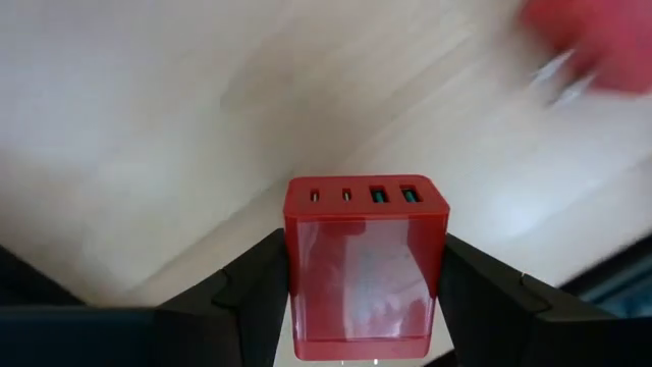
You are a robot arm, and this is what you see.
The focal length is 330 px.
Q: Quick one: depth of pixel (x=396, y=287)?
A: approximately 9.5 centimeters
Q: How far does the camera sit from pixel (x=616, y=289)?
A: approximately 16.7 centimeters
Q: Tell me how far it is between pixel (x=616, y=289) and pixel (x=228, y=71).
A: approximately 21.1 centimeters
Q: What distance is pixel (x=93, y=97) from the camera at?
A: approximately 11.3 centimeters
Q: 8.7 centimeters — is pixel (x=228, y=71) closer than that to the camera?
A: nope
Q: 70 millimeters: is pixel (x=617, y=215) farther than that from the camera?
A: yep
